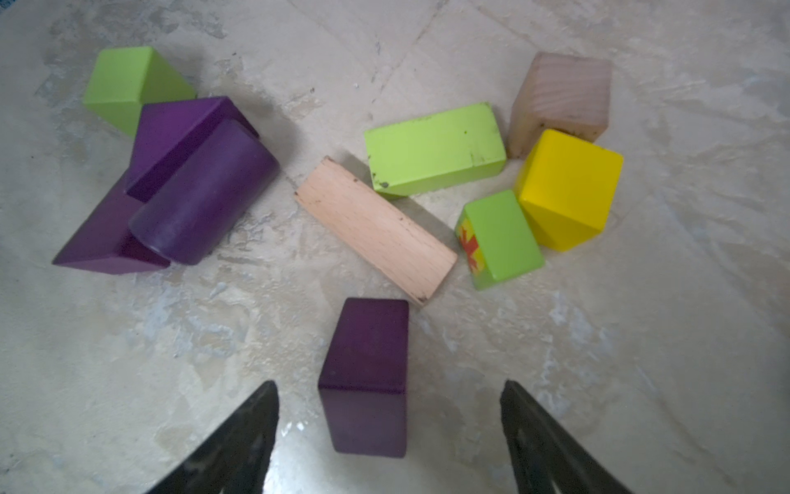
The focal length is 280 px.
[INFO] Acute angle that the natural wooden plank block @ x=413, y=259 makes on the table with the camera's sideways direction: 38 deg
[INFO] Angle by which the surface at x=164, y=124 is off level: 0 deg
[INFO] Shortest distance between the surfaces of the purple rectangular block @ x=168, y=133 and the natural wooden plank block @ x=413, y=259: 0.030 meters
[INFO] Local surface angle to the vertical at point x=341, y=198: 85 deg
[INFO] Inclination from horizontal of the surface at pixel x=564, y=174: 3 deg
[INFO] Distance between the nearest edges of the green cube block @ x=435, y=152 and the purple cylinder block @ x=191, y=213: 0.042 meters
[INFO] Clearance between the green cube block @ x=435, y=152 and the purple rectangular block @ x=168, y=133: 0.050 meters
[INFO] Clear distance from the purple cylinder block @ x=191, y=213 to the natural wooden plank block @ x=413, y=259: 0.014 meters
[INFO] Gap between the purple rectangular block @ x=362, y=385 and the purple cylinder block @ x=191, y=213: 0.061 meters
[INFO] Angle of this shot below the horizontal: 75 deg
